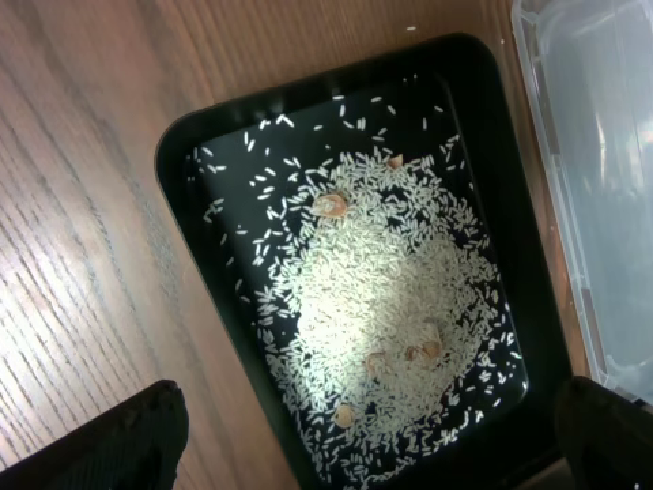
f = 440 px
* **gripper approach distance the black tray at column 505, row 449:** 6.1 in.
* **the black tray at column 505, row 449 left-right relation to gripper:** Right.
